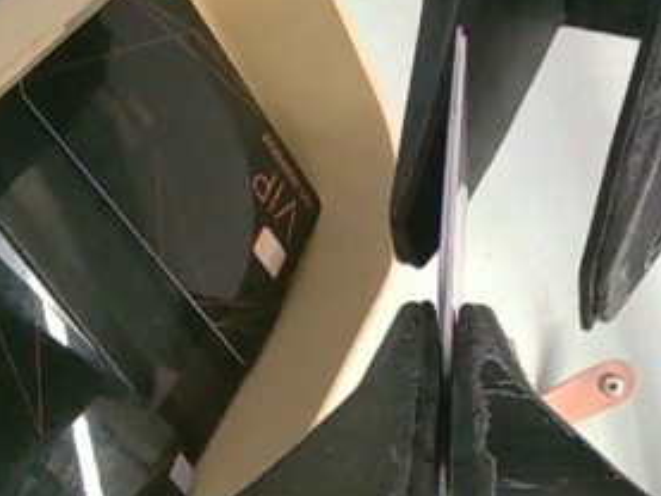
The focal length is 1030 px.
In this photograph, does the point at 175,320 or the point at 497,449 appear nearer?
the point at 497,449

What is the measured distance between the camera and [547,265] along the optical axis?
46.9 cm

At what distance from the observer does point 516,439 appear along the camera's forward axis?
9.1 centimetres

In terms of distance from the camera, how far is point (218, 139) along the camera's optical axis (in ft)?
0.785

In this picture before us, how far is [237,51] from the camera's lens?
252 mm

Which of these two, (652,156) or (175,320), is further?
(175,320)

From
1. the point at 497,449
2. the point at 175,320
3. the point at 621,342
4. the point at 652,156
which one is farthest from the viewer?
the point at 621,342

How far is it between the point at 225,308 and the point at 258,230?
0.075ft

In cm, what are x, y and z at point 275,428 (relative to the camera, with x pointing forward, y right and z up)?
(22.6, -1.1, -3.8)

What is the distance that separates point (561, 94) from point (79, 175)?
352 millimetres

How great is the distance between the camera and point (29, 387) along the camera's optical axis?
186 mm

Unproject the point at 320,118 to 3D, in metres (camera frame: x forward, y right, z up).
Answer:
(0.261, -0.002, 0.033)

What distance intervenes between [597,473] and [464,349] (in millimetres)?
39

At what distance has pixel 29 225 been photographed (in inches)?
7.57

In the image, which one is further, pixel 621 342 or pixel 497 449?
pixel 621 342

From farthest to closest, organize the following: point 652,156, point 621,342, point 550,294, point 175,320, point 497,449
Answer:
1. point 621,342
2. point 550,294
3. point 175,320
4. point 652,156
5. point 497,449

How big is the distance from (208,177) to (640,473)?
40.9 cm

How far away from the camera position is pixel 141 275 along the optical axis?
0.705ft

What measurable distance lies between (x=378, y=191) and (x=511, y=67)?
0.297ft

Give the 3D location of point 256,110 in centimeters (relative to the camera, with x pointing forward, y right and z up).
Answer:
(25.2, -1.7, 3.4)

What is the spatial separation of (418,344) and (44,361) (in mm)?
90

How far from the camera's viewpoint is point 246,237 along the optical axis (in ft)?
0.805

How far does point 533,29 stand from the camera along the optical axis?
0.597 ft
